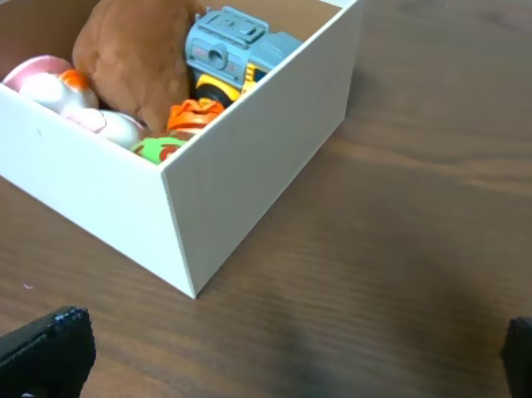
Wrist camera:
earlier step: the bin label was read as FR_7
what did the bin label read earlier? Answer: the bin label was read as FR_7.
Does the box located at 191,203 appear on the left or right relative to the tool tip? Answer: Left.
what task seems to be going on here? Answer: probably picking or putting away toys
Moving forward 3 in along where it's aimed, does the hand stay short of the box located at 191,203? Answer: Yes.
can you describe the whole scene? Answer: a white open-topped box stands on a brown wood-grain surface, holding a brown plush-looking item, a blue-grey and yellow toy, and some smaller colorful things. two black gripper fingers poke in at the lower left and right edges. the rest of the surface in view is mostly clear.
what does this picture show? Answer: a white open box filled with colorful toys sits on a dark wooden surface, with the dark tips of a gripper at the lower edges.
